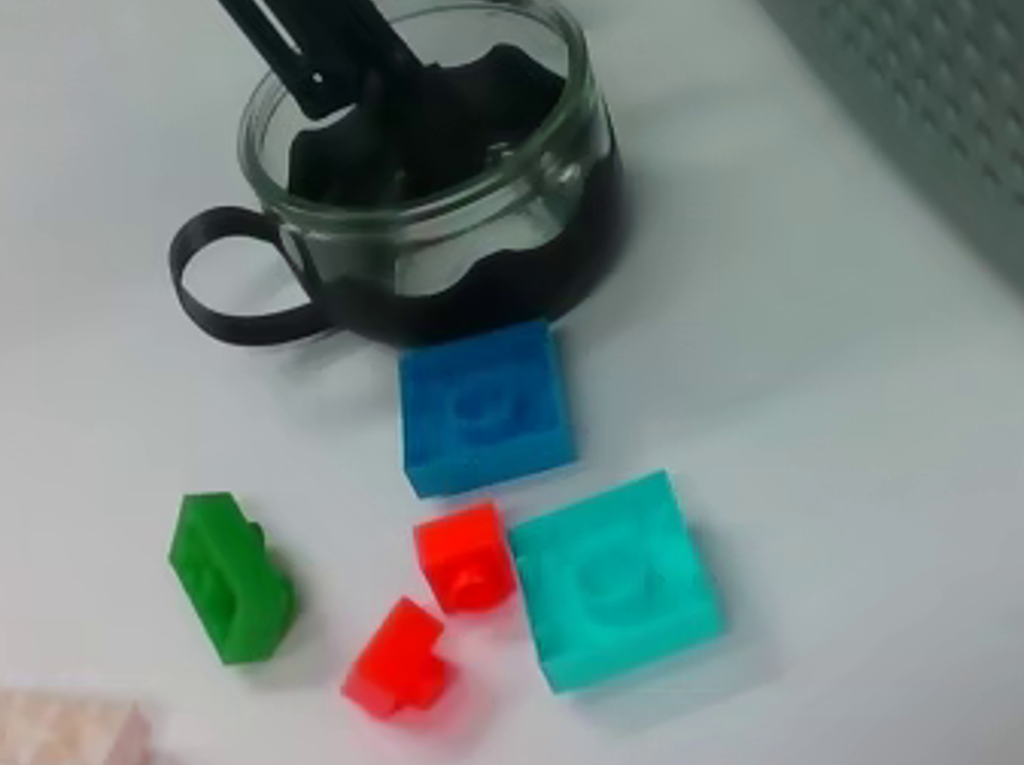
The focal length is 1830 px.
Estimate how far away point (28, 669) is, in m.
0.355
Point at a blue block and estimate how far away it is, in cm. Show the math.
Pixel: (484, 408)
Endpoints: (402, 430), (564, 391)
Size in the image = √((564 − 402)² + (430 − 391)²) = 167 px
True size ≈ 3.3 cm
Distance = focal length × true size ÷ size in the image = 1830 × 3.3 ÷ 167 = 36.2 cm
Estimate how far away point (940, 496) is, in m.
0.329
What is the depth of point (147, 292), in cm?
42.8
